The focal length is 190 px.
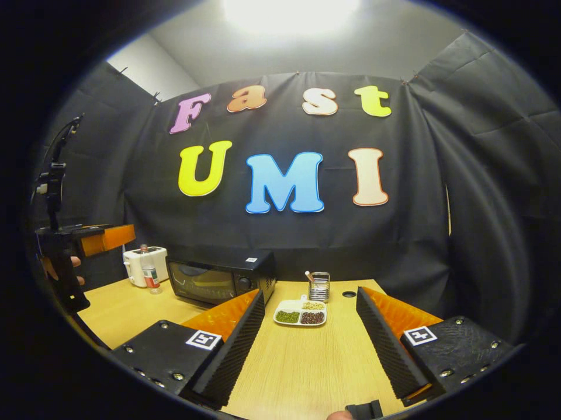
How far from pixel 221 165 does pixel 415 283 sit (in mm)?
1163

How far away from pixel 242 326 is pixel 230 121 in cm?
109.6

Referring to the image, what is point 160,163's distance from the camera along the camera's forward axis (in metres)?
0.970

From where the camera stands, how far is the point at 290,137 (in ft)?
2.769

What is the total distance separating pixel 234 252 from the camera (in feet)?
2.195

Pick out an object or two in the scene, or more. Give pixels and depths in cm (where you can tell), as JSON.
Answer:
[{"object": "oven", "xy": [221, 279], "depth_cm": 50.4}, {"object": "table", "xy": [305, 361]}, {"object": "wire holder", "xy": [319, 285]}]

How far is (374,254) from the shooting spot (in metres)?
0.731

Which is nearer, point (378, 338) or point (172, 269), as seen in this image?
point (378, 338)

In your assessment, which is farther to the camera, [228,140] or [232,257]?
[228,140]

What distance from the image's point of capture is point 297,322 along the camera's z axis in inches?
17.26

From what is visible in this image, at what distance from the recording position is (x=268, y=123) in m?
0.879

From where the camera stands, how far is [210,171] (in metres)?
0.908

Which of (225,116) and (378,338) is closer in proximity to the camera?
(378,338)

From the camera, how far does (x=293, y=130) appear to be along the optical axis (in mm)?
846

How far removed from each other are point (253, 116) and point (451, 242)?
4.148 ft

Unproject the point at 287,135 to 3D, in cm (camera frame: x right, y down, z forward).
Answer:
(2.3, -41.8, 84.9)

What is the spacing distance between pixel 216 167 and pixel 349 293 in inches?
35.52

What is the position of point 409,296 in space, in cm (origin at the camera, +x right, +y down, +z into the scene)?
(60.2, 47.7, 63.8)
